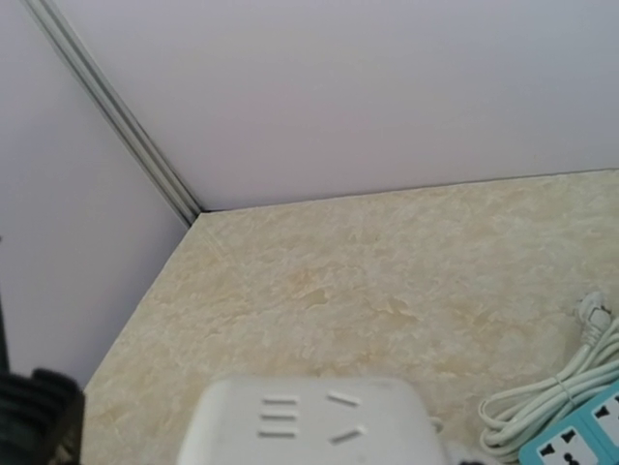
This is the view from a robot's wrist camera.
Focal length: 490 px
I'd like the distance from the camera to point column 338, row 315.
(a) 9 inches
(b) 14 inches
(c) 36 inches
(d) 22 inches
d
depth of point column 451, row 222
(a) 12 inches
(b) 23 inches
b
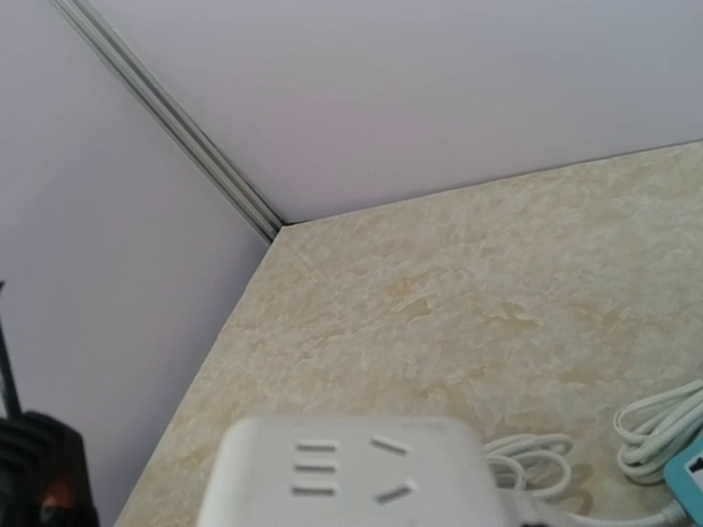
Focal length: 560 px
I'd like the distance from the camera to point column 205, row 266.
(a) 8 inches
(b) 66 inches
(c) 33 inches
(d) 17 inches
c
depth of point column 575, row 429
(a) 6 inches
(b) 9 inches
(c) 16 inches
c
